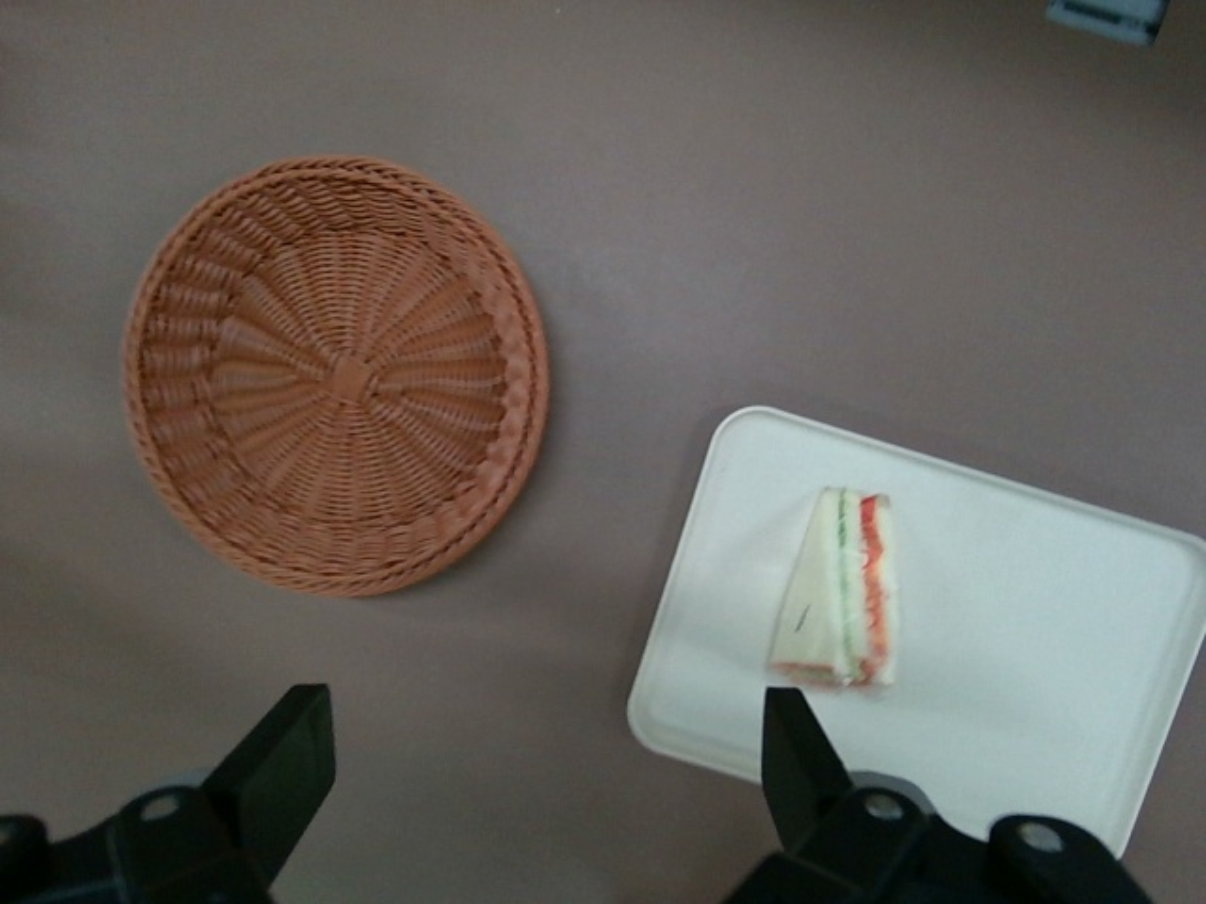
Before I do anything, I need to know how wide the sandwich at pixel <841, 590> is. Roughly 0.073 meters
Next: overall length of the sandwich at pixel <841, 590>. Roughly 0.143 meters
